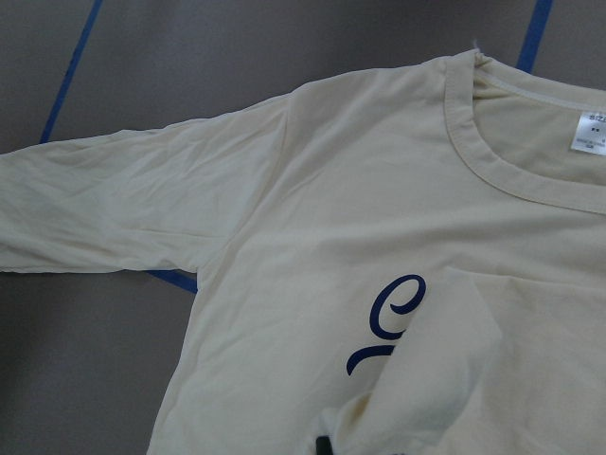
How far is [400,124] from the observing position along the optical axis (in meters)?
0.315

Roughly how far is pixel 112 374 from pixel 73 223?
0.139 metres

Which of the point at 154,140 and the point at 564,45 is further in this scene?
the point at 154,140

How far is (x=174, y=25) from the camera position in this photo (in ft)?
1.308

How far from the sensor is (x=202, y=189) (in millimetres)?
359

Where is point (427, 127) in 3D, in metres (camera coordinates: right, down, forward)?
(0.087, -0.069, 0.308)

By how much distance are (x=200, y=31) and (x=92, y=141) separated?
0.141 metres

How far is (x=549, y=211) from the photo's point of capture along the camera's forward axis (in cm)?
27.5

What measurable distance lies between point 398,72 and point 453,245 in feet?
0.435

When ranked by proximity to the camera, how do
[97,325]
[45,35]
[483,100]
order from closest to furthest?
[483,100], [97,325], [45,35]

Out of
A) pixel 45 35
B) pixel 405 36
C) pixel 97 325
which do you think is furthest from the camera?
pixel 45 35

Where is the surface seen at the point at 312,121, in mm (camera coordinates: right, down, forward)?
(7, -80, 337)

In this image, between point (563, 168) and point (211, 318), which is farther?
point (211, 318)

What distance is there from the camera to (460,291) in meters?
0.274

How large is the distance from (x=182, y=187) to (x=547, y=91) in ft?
0.915

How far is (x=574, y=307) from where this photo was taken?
0.261m

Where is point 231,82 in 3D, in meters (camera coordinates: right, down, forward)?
(-0.061, -0.120, 0.368)

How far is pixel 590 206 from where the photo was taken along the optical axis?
0.876ft

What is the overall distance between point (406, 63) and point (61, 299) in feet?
1.150

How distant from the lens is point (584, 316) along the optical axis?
25.8cm

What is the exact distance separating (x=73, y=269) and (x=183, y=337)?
128mm

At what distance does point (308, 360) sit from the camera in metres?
0.306

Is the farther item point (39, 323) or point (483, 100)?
point (39, 323)
